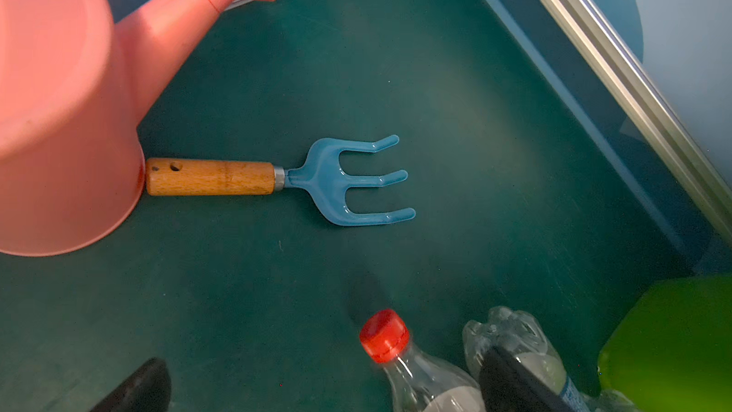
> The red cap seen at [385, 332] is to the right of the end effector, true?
yes
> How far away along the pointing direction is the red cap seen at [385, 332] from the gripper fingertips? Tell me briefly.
7.1cm more.
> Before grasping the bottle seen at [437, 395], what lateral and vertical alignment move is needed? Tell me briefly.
7.2cm to the right and 10.1cm down should do it.
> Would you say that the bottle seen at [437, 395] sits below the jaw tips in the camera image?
Yes.
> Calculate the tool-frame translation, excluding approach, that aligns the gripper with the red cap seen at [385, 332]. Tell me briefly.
Move 4.2cm to the right and 7.3cm down.
